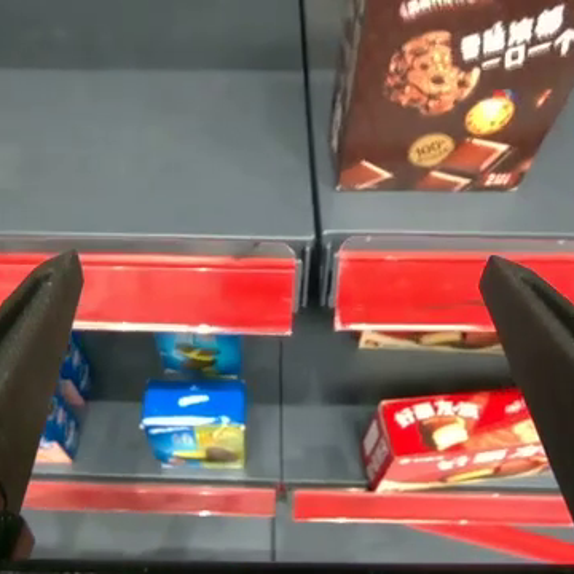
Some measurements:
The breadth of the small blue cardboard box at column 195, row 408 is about 9.3cm.
